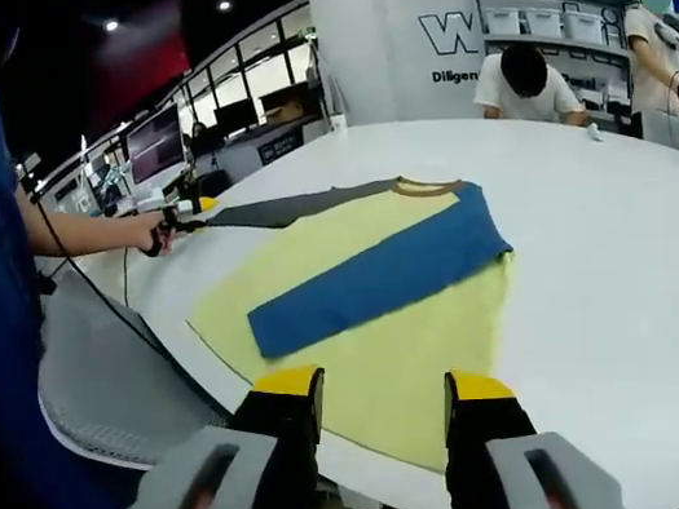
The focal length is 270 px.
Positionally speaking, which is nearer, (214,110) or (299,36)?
(214,110)

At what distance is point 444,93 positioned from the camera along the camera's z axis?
237.6cm

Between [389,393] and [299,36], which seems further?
[299,36]

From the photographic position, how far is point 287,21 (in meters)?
3.047

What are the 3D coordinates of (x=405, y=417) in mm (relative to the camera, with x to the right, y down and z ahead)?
(46, 124, 175)

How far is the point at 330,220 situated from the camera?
1.536ft

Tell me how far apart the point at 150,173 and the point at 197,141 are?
2521 mm

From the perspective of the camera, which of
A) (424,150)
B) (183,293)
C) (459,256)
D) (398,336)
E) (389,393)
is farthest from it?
(424,150)

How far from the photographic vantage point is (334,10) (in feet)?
6.833

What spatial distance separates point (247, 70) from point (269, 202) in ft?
15.610

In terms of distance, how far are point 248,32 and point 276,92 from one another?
4.711ft

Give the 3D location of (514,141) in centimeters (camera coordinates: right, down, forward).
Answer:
(50.1, -33.1, 62.5)

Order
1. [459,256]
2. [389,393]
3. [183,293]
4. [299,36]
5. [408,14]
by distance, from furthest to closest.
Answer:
1. [299,36]
2. [408,14]
3. [183,293]
4. [459,256]
5. [389,393]

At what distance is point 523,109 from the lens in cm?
93.7

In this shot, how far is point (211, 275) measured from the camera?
426 mm

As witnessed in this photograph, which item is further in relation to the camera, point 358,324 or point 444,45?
point 444,45

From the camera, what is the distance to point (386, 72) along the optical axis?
2.386 metres

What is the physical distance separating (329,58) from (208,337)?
312.9 centimetres

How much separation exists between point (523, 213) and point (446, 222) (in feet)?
0.410

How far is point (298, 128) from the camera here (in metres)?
2.623

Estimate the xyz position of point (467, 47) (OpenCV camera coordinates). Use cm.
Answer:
(123.6, -212.6, 194.8)

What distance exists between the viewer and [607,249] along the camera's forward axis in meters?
0.223

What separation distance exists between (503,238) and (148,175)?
3.690 feet
